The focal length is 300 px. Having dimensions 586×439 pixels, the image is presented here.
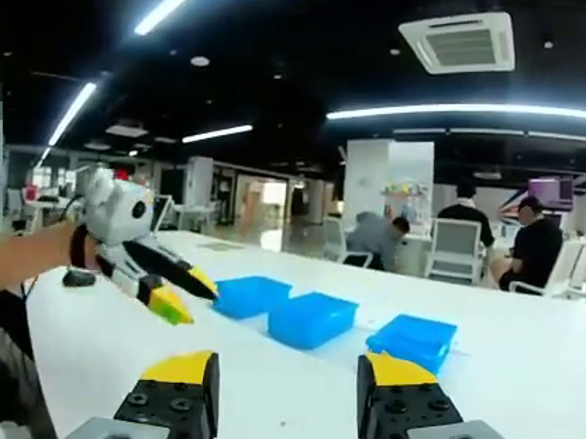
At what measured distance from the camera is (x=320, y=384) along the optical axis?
0.38 metres

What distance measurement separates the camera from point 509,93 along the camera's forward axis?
2.69 metres

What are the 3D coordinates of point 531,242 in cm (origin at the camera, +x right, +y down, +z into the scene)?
(172.3, 17.0, 163.5)

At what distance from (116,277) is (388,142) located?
4.71 meters

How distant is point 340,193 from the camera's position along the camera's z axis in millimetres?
4682

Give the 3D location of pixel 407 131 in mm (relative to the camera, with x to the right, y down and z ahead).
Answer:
(1952, -1488, 4638)

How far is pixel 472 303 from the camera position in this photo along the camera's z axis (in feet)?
2.53

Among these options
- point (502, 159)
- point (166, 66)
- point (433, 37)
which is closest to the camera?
point (433, 37)

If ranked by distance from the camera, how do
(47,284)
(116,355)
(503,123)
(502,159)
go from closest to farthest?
(116,355) < (47,284) < (503,123) < (502,159)

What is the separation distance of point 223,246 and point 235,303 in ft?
3.19

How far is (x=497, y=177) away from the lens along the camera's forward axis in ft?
14.58

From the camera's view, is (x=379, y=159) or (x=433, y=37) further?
(x=379, y=159)

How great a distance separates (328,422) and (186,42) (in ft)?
11.28

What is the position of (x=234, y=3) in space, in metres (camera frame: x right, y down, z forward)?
(-0.499, -1.892, 2.066)

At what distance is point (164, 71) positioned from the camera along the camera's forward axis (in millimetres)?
3286

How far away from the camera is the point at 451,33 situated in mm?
1759

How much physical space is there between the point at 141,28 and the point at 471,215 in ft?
11.55

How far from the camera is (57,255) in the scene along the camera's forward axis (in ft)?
1.02

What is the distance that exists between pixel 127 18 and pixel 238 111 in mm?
2615

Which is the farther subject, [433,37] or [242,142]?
[242,142]

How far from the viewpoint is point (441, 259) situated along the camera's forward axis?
8.010 ft

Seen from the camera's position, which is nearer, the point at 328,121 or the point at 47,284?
the point at 47,284

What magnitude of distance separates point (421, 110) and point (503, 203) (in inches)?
95.26
